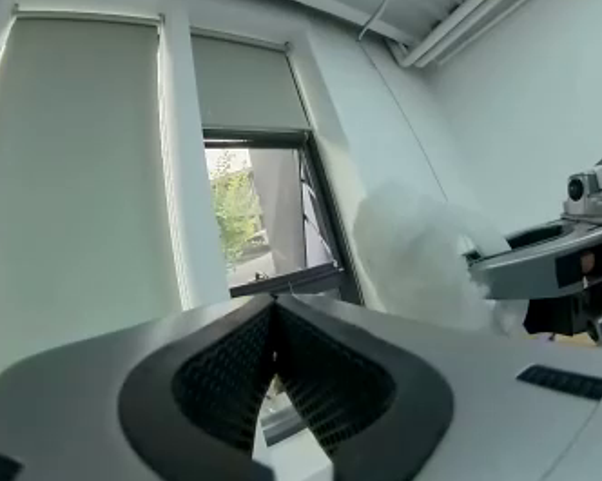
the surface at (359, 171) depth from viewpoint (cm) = 133
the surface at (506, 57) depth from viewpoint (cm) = 168
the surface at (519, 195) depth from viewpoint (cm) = 192
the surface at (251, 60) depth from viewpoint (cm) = 136
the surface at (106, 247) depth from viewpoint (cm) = 84
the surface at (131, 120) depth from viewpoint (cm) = 93
